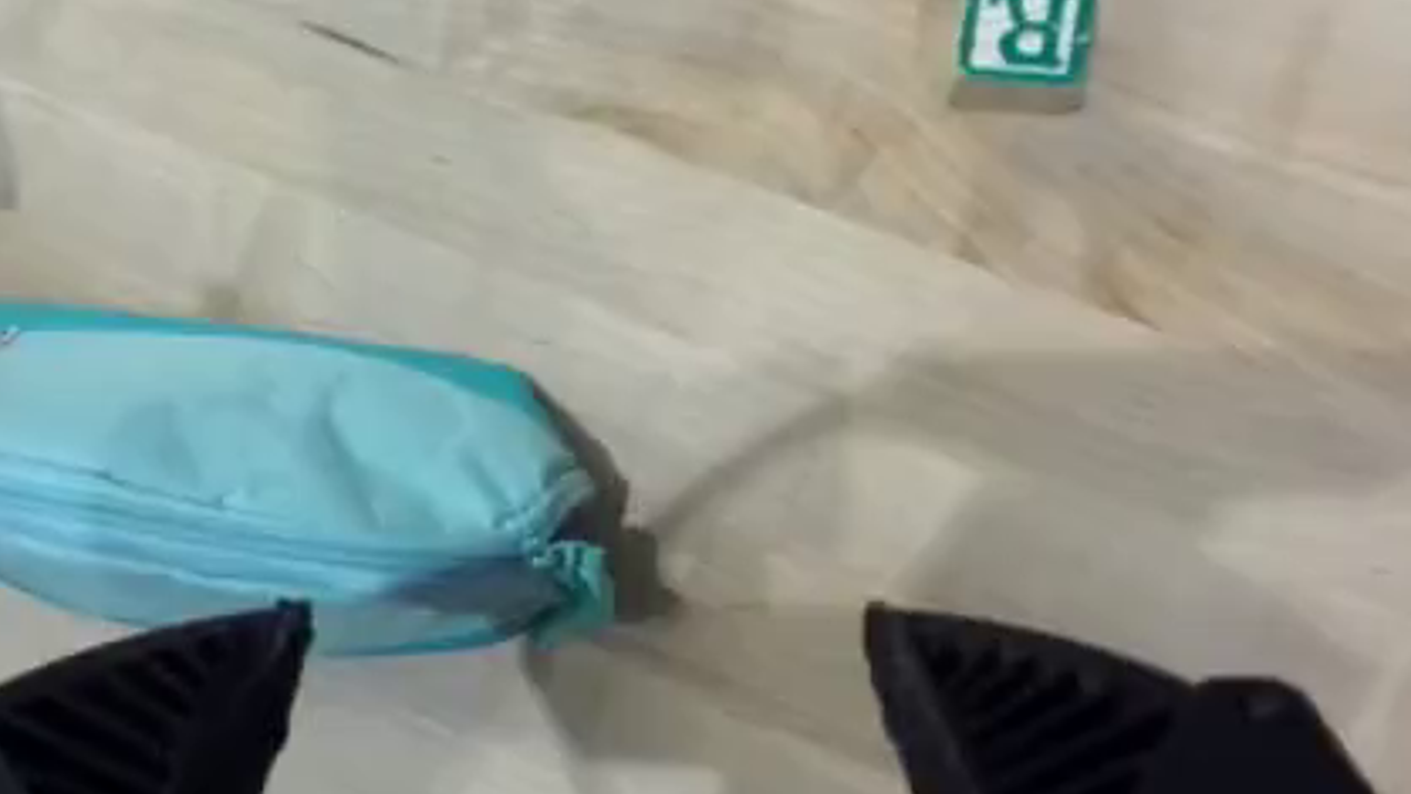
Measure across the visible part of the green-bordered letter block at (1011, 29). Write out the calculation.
Real span ≈ 3.1 cm
Endpoints: (960, 24), (1095, 39)
Span in the image = √((1095 − 960)² + (39 − 24)²) = 136 px
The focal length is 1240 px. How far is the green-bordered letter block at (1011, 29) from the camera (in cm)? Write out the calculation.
Depth = focal length × real span ÷ span in the image = 1240 × 3.1 ÷ 136 = 28.3 cm
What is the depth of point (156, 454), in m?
0.29
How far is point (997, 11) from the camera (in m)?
0.30
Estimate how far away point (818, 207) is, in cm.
33.7
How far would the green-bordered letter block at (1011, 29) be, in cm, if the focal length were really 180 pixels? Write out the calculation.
Depth = focal length × real span ÷ span in the image = 180 × 3.1 ÷ 136 = 4.1 cm
